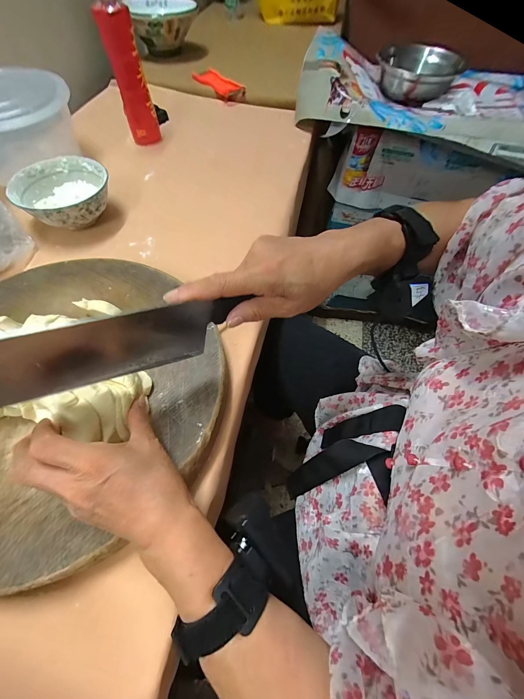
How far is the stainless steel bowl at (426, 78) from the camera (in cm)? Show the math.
Edges: (380, 69), (464, 69)
True span ≈ 19.7 cm
Apparent span = 464 - 380 = 84 px
Focal length ≈ 280 px
Depth = focal length × true span / apparent span = 280 × 19.7 / 84 = 65.7 cm
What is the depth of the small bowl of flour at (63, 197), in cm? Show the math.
Edges: (5, 191), (108, 191)
True span ≈ 17.4 cm
Apparent span = 108 - 5 = 103 px
Depth = focal length × true span / apparent span = 280 × 17.4 / 103 = 47.3 cm
